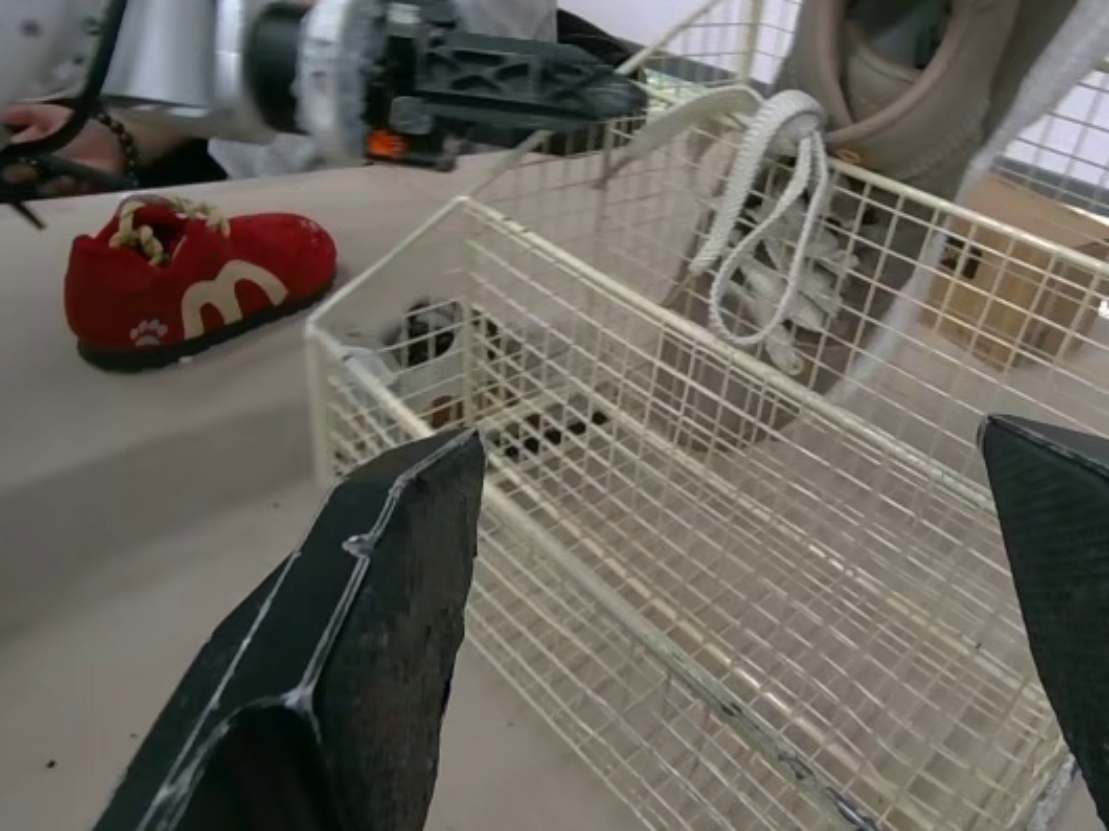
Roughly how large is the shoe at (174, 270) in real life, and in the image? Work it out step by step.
True span ≈ 12.9 cm
Edge pixels: (68, 313), (305, 218)
Apparent span = √((305 - 68)² + (313 - 218)²) = 255 px
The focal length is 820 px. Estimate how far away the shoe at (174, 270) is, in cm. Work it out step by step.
Distance from the camera = focal length · true span / apparent span = 820 · 12.9 / 255 = 41.5 cm
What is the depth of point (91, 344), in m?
0.401
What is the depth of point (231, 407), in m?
0.396
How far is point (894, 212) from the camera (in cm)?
27.0
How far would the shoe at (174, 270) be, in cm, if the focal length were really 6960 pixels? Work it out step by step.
Distance from the camera = focal length · true span / apparent span = 6960 · 12.9 / 255 = 352.1 cm
